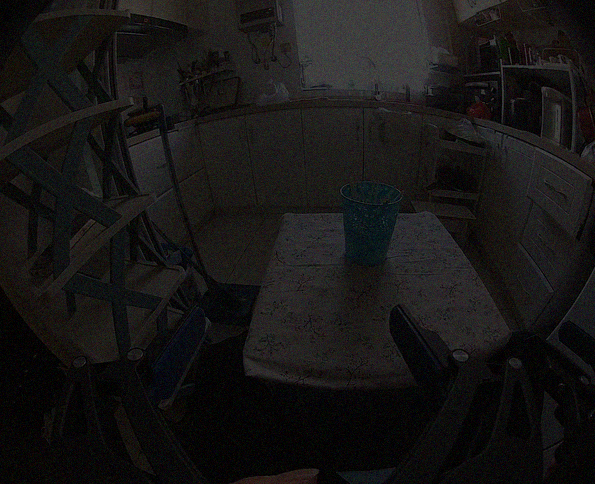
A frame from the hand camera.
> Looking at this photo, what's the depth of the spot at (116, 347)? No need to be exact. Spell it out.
Twenty-eight centimetres
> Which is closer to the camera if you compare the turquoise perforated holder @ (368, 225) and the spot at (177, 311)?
The turquoise perforated holder @ (368, 225)
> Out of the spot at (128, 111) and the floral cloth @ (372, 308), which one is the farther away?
The spot at (128, 111)
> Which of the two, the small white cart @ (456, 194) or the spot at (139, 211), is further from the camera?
The small white cart @ (456, 194)
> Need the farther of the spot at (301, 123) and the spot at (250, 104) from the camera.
The spot at (250, 104)
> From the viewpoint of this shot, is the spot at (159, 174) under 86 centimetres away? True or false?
False
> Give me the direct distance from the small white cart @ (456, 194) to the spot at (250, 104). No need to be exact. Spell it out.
One hundred sixty-seven centimetres
